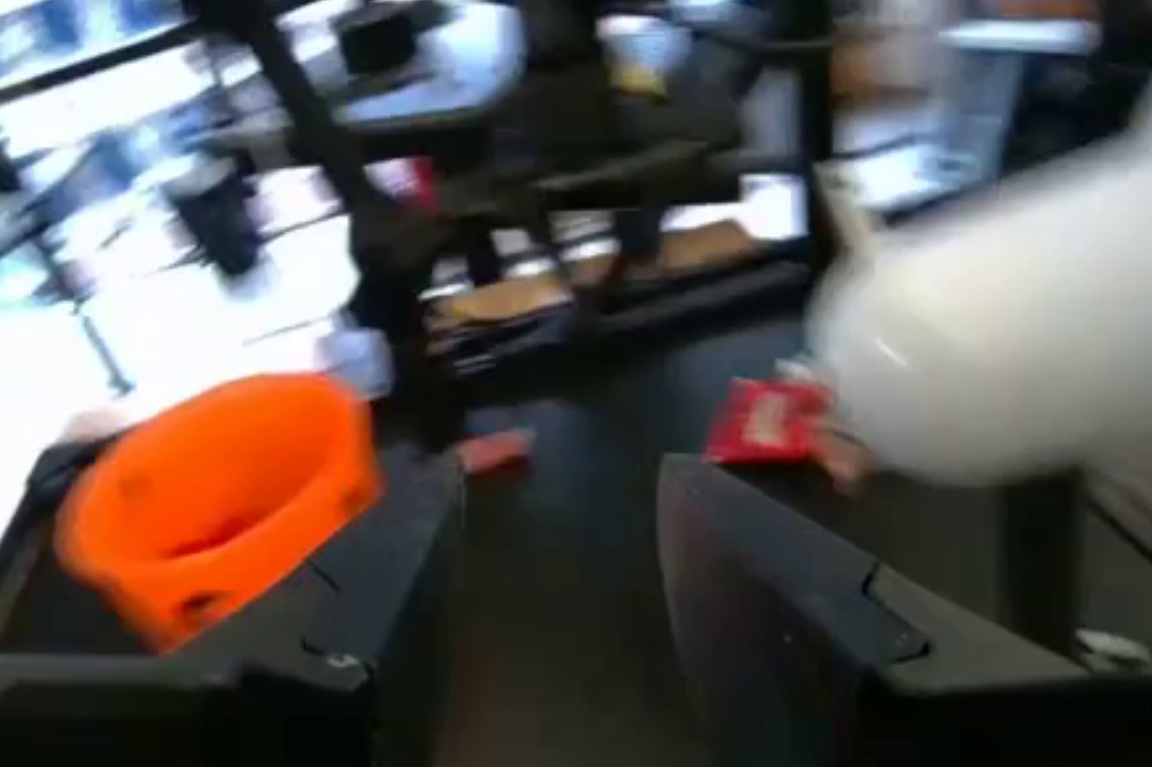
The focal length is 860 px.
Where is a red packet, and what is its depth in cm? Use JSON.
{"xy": [760, 430], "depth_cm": 57.4}
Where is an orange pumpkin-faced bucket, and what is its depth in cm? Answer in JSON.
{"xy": [222, 491], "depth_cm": 58.6}
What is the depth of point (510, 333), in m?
0.762
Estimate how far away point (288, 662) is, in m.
0.059
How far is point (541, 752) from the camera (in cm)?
44.2
